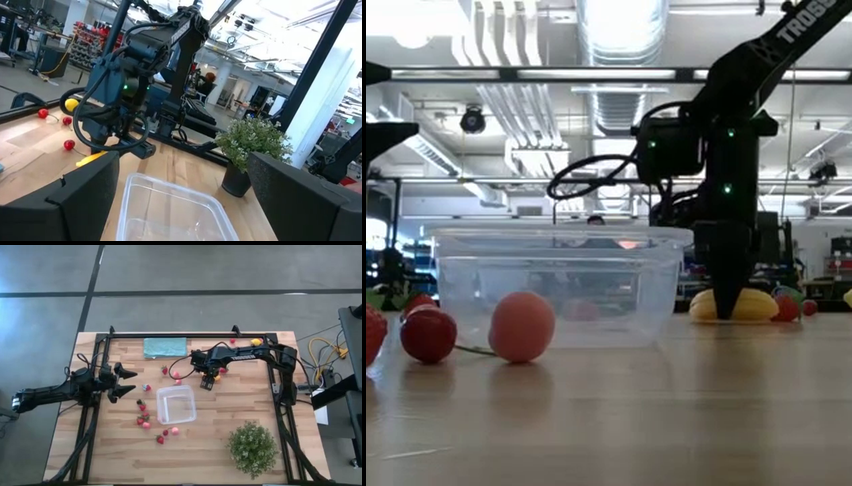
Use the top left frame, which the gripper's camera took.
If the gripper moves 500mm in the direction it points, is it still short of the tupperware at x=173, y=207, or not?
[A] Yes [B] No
B
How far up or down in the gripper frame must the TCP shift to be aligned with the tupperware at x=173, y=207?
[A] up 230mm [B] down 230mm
B
